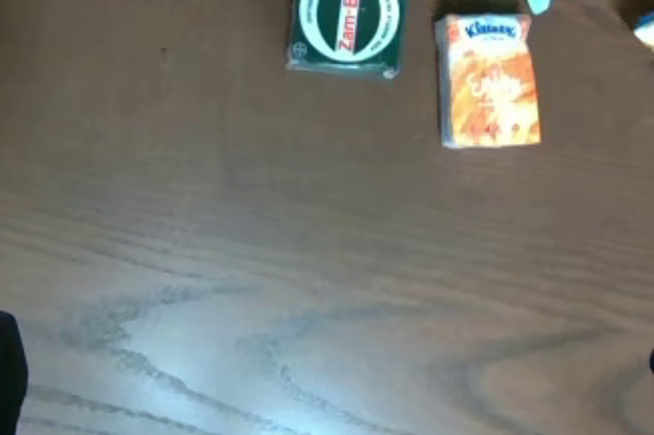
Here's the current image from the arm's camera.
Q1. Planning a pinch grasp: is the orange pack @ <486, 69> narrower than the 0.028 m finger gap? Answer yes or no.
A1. no

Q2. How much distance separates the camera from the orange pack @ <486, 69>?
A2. 35.7 cm

